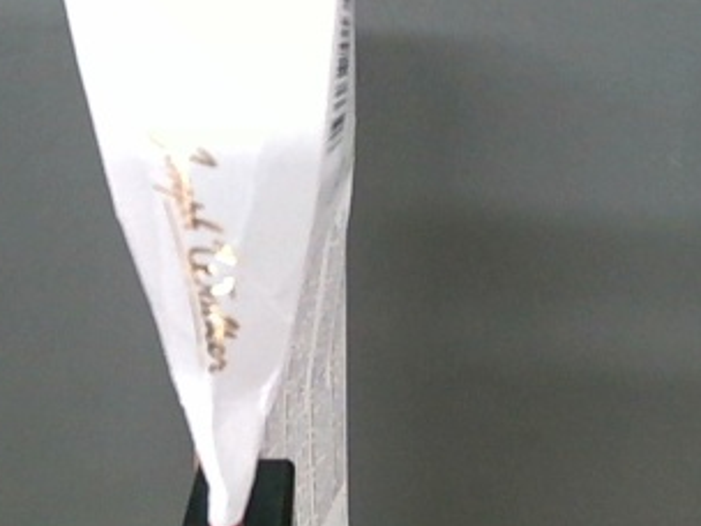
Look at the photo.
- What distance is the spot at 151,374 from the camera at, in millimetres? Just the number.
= 365
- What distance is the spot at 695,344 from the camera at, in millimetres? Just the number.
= 373
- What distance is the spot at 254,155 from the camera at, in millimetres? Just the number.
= 125
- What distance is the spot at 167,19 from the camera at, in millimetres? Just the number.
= 122
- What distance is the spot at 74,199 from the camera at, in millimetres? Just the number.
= 345
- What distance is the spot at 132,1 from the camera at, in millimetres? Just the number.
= 122
